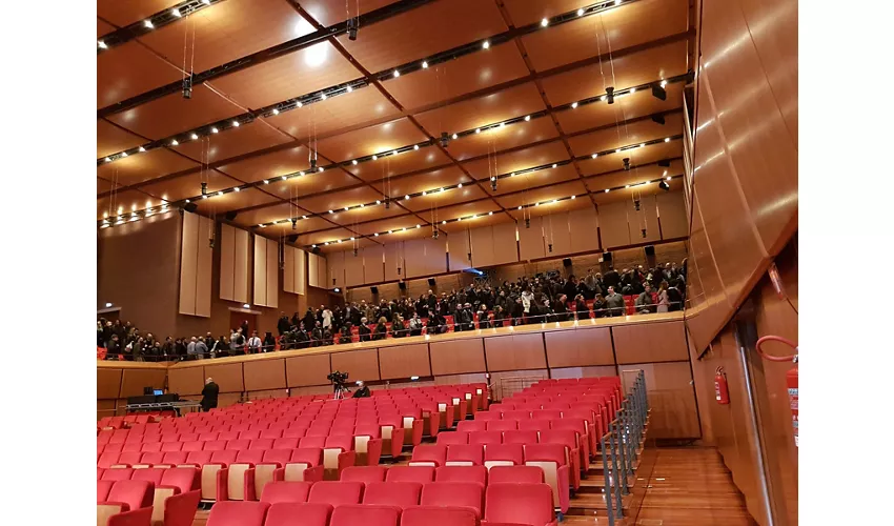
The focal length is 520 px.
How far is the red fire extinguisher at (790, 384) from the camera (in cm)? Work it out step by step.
Opposite edges: (756, 341), (798, 444)
True size ≈ 33.7 cm
Size in the image = √((798 - 756)² + (444 - 341)²) = 111 px
Depth = focal length × true size / size in the image = 520 × 33.7 / 111 = 157.9 cm
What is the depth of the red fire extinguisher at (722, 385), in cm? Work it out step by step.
Opposite edges: (719, 367), (723, 404)
True size ≈ 36.5 cm
Size in the image = √((723 - 719)² + (404 - 367)²) = 37 px
Depth = focal length × true size / size in the image = 520 × 36.5 / 37 = 513.0 cm
